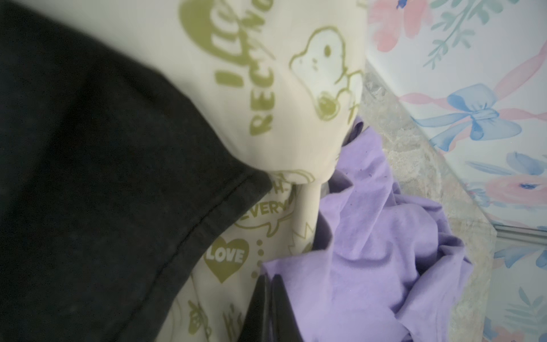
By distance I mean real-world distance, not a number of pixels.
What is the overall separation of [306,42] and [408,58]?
0.326 m

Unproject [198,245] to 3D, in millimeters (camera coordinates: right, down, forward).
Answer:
(-35, 33, 96)

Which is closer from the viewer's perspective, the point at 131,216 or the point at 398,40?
the point at 131,216

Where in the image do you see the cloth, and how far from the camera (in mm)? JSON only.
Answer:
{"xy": [369, 266], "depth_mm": 221}

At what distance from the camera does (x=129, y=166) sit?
0.245 ft

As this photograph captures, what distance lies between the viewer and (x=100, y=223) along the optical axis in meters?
0.064

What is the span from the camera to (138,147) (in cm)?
7.6

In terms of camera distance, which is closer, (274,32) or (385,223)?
(274,32)

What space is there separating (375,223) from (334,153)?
174 millimetres

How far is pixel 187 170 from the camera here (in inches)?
3.56

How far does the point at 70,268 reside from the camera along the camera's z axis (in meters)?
0.054

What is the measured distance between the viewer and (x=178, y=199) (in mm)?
89

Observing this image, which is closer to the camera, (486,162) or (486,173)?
(486,162)

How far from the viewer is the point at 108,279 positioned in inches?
2.32

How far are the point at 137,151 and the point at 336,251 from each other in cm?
21.5

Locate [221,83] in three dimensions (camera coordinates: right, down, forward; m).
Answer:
(-0.012, -0.021, 0.047)

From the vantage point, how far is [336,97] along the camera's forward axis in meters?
0.076

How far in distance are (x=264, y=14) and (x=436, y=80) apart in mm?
374
